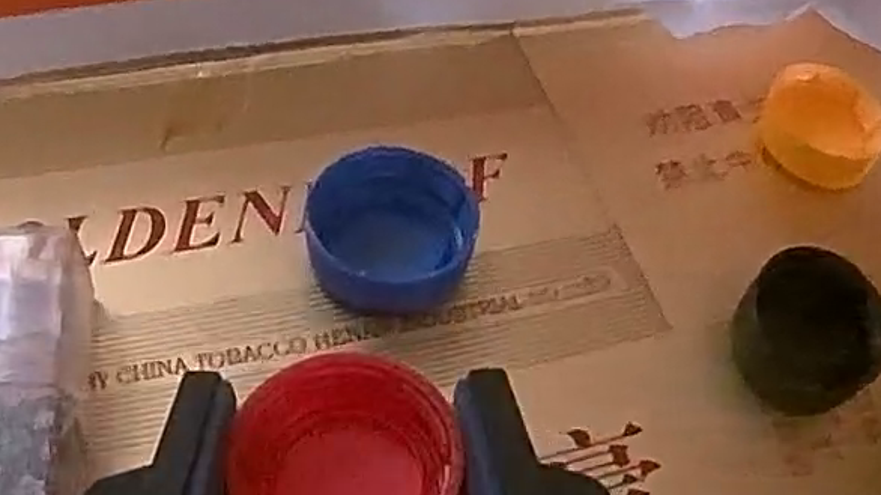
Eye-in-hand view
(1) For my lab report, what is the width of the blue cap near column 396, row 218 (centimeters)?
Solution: 3.1
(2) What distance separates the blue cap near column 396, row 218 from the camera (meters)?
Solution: 0.167
